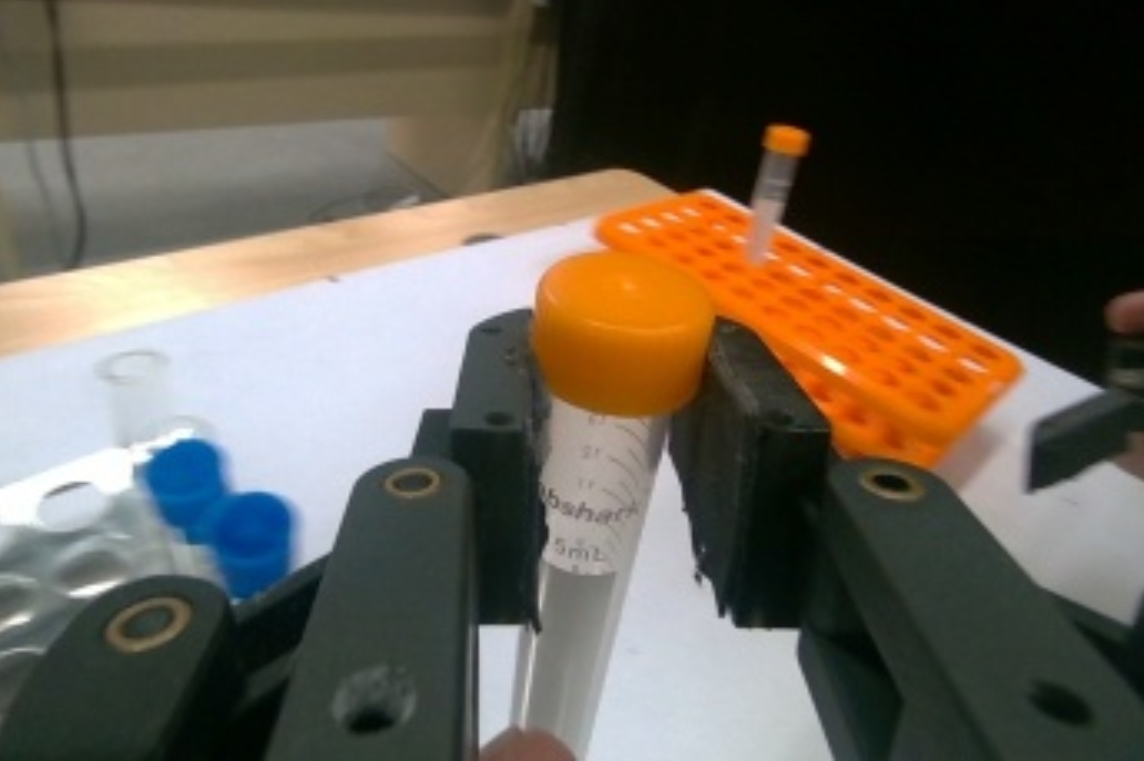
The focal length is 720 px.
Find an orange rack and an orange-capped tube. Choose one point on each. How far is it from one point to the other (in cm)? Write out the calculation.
Orange rack: pixel (902, 373), depth: about 37.7 cm
Orange-capped tube: pixel (653, 337), depth: about 8.9 cm
Difference in the image plane: about 18.0 cm
Depth difference = 37.7 - 8.9 = 28.8 cm
Straight-line distance = sqrt(difference in the image plane^2 + depth difference^2) = sqrt(18.0^2 + 28.8^2) = 34.0 cm
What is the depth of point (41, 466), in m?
0.292
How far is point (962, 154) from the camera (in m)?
1.032
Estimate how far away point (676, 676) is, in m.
0.267
